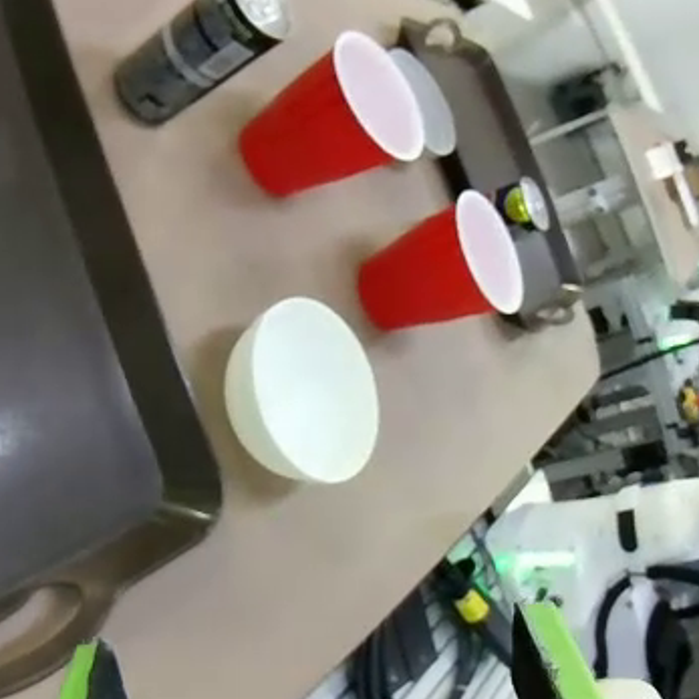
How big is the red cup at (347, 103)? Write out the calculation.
Physical size ≈ 13.0 cm
Edge pixels: (240, 135), (410, 86)
Size in pixels = √((410 − 240)² + (135 − 86)²) = 177 px
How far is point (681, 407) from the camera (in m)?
2.20
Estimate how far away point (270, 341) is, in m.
0.42
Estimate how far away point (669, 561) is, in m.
0.83
